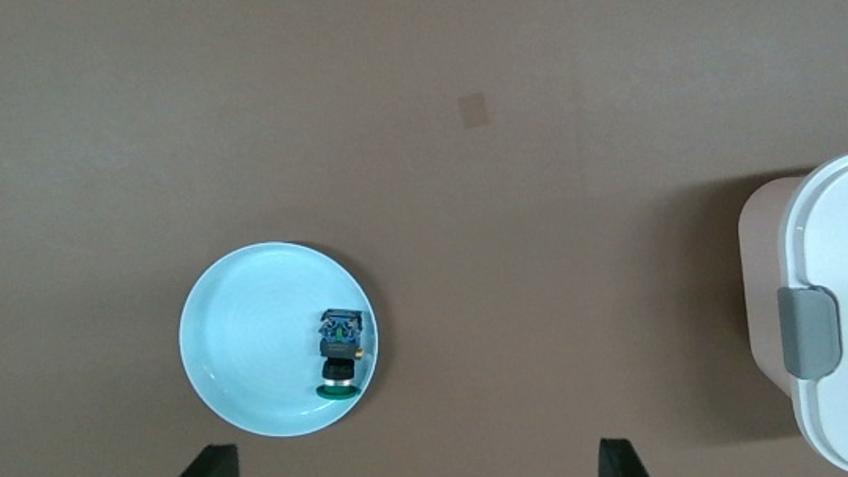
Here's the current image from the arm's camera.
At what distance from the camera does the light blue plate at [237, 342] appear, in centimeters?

About 57.7 centimeters from the camera.

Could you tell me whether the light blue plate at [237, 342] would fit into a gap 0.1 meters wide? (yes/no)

No.

